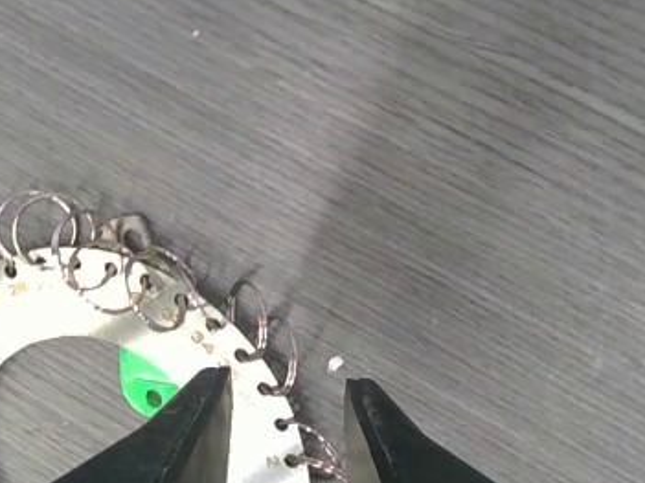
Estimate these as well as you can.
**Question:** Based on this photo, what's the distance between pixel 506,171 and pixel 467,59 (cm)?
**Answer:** 2.9 cm

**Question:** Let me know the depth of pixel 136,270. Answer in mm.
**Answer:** 202 mm or so.

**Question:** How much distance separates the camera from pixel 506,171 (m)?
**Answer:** It's 0.182 m away.

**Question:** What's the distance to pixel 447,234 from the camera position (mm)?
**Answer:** Estimated at 188 mm.

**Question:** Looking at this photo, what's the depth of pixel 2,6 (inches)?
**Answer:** Maybe 7.9 in.

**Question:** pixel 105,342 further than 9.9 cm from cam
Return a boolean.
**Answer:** True

